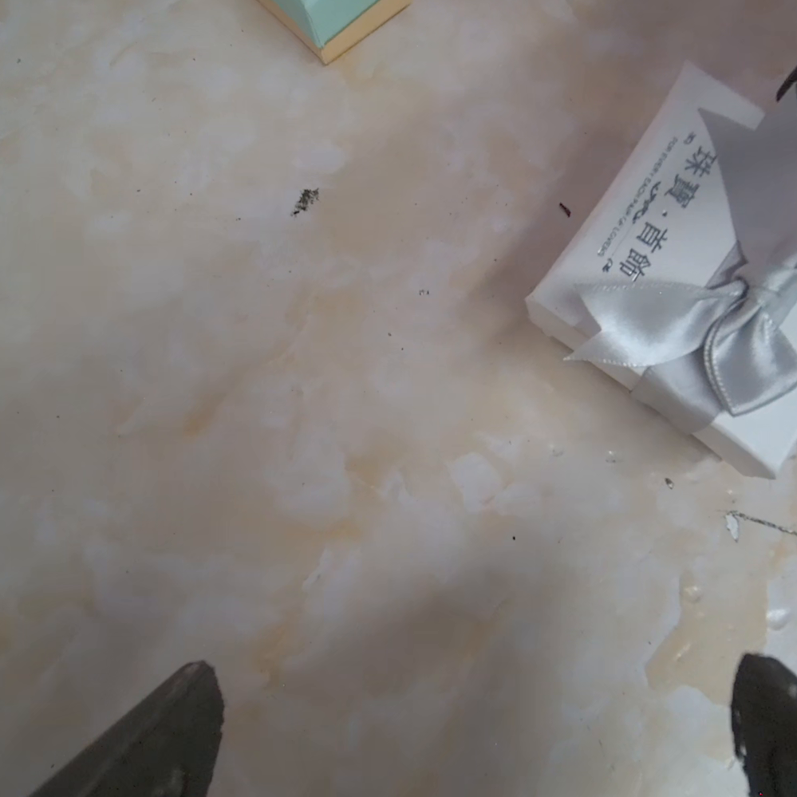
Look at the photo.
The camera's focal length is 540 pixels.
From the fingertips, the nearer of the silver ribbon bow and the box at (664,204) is the silver ribbon bow.
